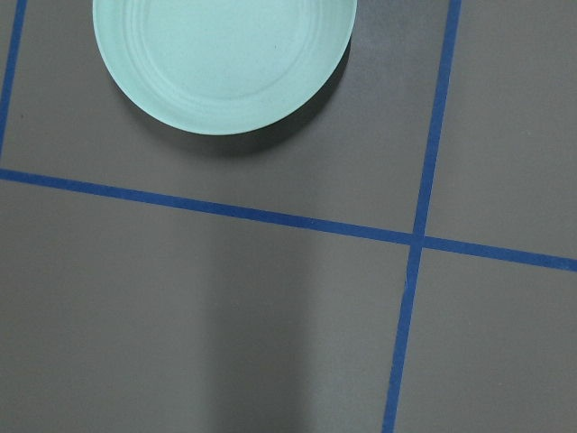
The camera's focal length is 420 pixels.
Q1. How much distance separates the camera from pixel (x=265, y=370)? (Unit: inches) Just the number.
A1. 15.0

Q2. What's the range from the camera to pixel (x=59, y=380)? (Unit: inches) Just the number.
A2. 15.8

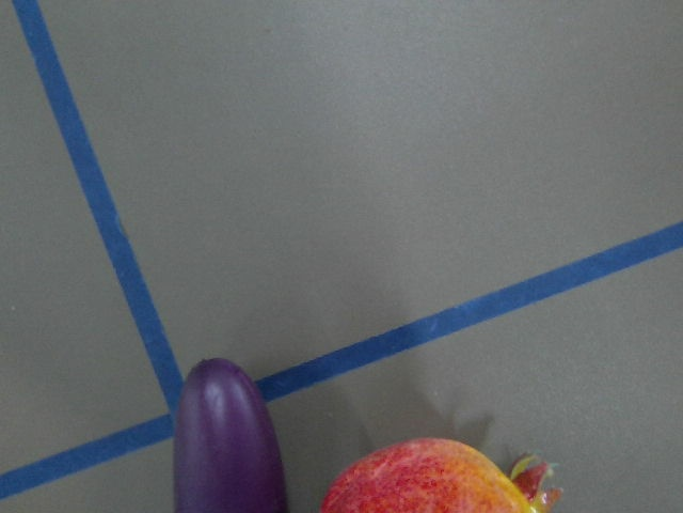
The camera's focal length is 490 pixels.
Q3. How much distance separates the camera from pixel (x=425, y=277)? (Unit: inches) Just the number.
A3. 8.1

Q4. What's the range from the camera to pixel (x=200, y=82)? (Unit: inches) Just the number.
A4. 8.2

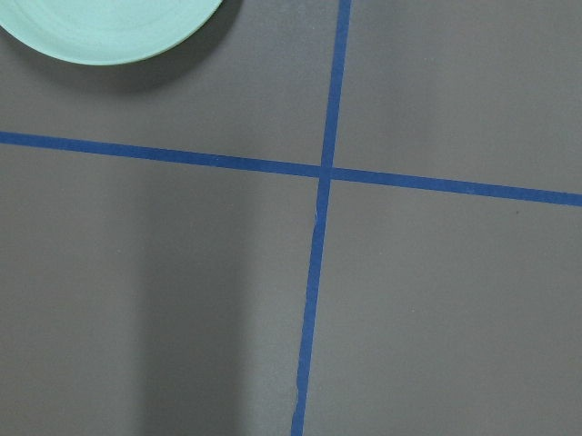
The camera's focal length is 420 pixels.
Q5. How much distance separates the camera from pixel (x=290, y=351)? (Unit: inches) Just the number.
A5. 14.5

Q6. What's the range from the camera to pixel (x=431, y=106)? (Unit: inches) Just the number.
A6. 14.2

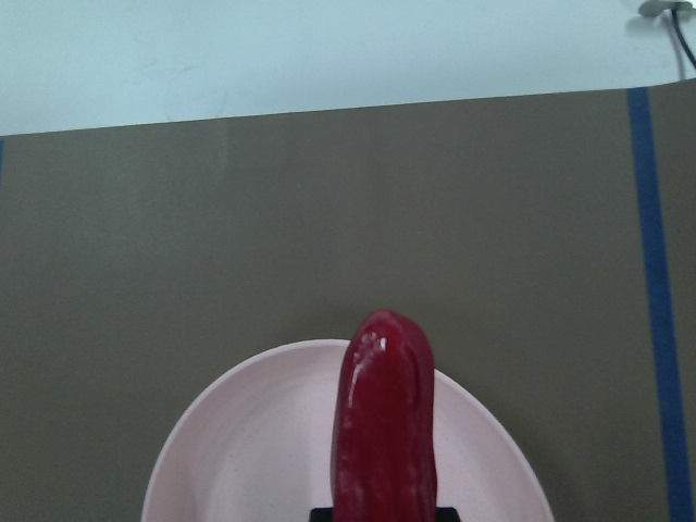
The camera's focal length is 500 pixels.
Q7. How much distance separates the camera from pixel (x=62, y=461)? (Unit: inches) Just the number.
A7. 11.9

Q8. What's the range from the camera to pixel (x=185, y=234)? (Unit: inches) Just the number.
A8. 12.1

